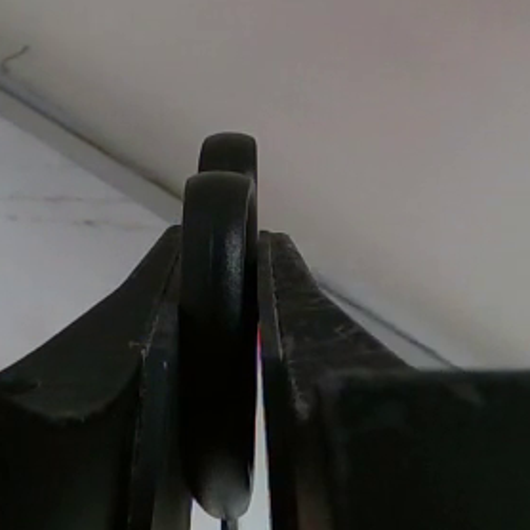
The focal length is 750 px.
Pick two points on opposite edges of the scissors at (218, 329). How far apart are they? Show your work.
Actual size ≈ 7.1 cm
Edge pixels: (218, 136), (218, 517)
Size in the image = 517 − 136 = 381 px
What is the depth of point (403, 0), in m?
0.326
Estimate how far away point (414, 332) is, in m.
0.474
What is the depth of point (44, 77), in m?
0.514
